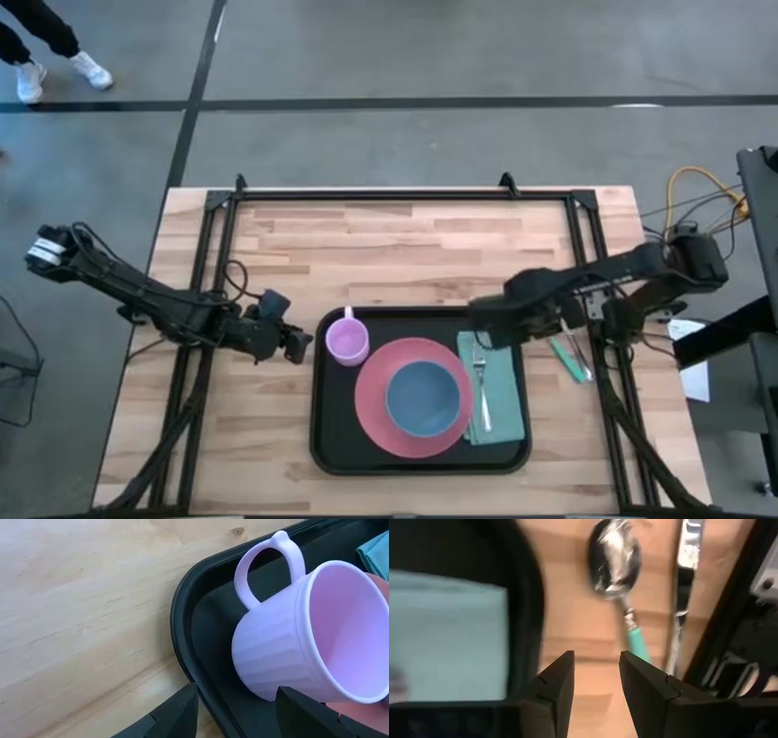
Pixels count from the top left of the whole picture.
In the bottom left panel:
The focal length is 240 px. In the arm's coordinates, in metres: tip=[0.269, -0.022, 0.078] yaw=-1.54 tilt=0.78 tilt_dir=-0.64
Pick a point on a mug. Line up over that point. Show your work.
Mug: at (309, 643)
Spot straight below the gripper: (176, 700)
Gap right in the image ≈ 0.034 m
Gap up in the image ≈ 0.025 m
Image right, in the arm's axes = (cos(yaw), sin(yaw)) = (cos(-1.54), sin(-1.54)) = (0.031, -1.000)
Image up, in the arm's axes = (-sin(yaw), cos(yaw)) = (1.000, 0.031)
Move = gap right · image right + gap up · image up = 0.034 · (0.031, -1.000) + 0.025 · (1.000, 0.031) = (0.026, -0.033) m
Target = tip + move = (0.269, -0.022) + (0.026, -0.033) = (0.295, -0.055) m
Distance to move = √(0.026² + (-0.033)²) = 0.042 m
Lined up to begin with (within 0.02 m)? 0.042 ≥ 0.02, so no
